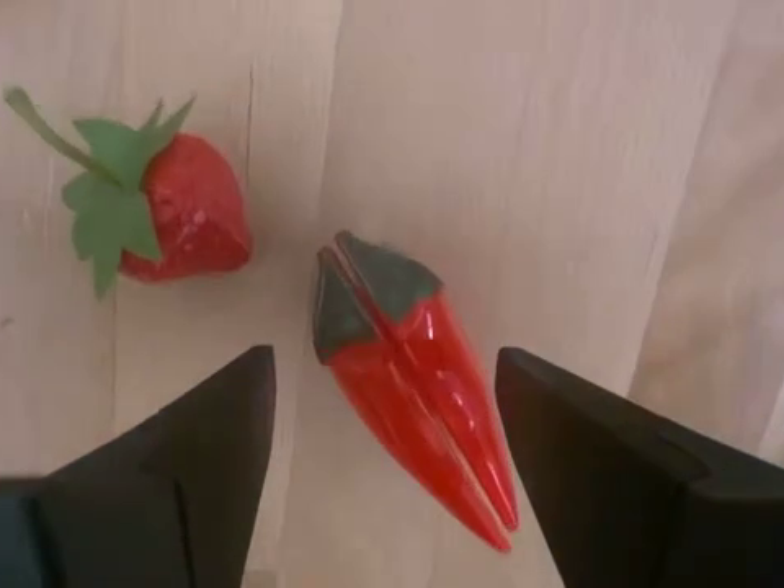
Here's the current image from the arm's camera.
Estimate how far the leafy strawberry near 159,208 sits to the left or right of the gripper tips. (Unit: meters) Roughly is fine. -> 0.04 meters to the left
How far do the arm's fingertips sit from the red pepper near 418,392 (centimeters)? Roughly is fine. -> 1 centimeter
